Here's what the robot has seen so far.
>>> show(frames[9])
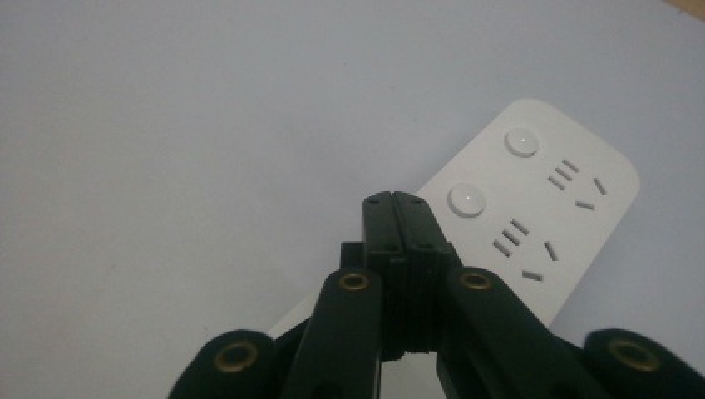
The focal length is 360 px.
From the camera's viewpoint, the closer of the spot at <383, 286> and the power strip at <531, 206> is the spot at <383, 286>.
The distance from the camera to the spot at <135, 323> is 14.0 cm.
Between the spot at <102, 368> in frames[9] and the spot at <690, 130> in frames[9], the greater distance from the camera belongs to the spot at <690, 130> in frames[9].
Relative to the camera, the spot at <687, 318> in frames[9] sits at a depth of 16.1 cm.
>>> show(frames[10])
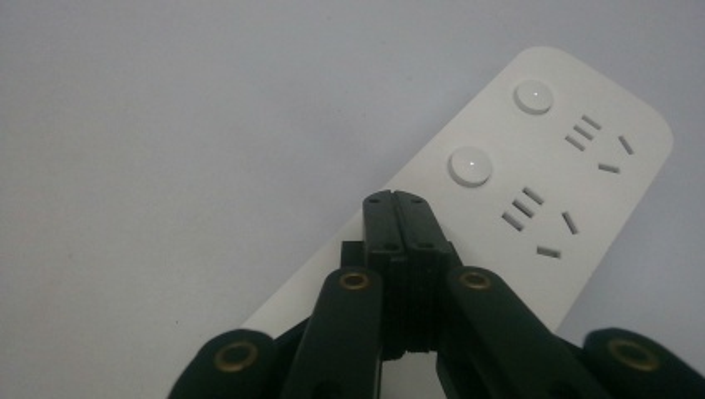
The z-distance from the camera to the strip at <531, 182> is 12.0 cm.
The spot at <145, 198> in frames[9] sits 16.4 cm from the camera.
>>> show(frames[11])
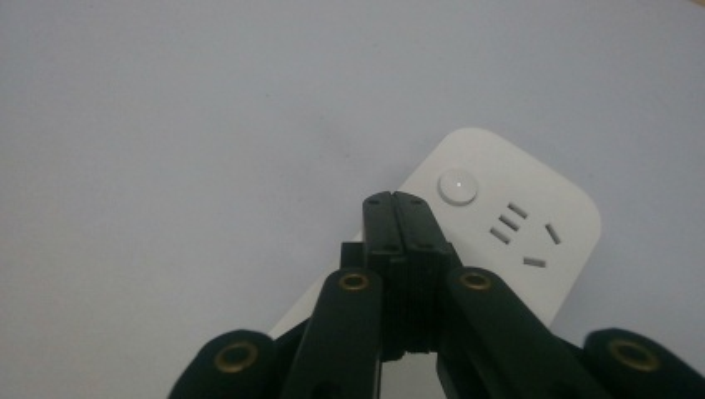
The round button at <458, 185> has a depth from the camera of 13.1 cm.
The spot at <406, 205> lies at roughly 9.9 cm from the camera.
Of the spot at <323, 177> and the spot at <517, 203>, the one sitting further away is the spot at <323, 177>.
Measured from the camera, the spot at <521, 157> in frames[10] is 12.4 cm away.
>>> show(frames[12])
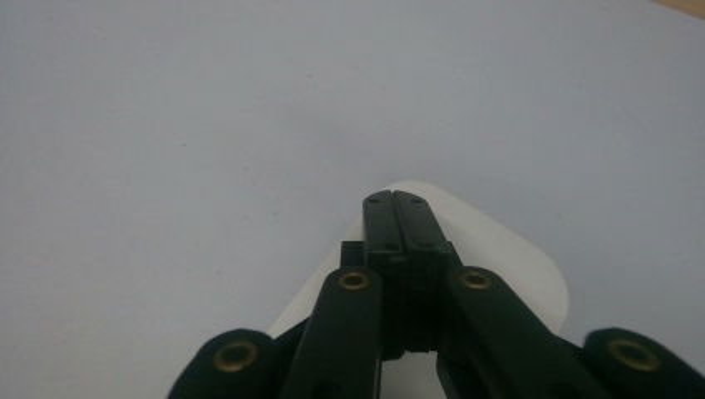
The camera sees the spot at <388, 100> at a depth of 17.4 cm.
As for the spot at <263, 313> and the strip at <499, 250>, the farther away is the spot at <263, 313>.
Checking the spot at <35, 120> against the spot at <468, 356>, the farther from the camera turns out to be the spot at <35, 120>.
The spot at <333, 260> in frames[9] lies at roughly 15.8 cm from the camera.
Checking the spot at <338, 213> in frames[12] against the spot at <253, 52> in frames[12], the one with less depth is the spot at <338, 213> in frames[12].
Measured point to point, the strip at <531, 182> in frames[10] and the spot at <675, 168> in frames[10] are 9.9 cm apart.
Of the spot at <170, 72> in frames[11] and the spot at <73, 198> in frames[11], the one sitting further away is the spot at <170, 72> in frames[11].
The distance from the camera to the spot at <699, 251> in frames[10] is 14.9 cm.
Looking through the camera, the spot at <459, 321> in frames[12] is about 6.4 cm away.
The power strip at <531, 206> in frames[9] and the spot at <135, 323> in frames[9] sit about 16.2 cm from each other.
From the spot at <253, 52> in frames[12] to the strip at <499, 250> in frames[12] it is 15.5 cm.
